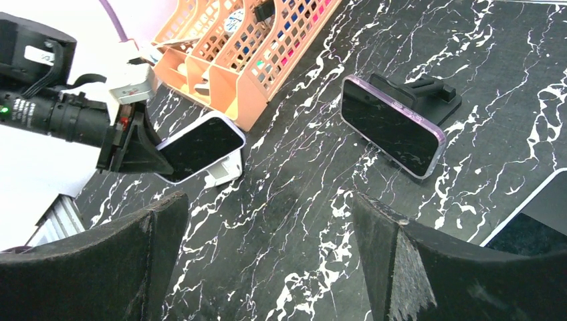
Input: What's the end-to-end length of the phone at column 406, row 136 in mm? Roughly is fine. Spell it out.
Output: one hundred forty-eight millimetres
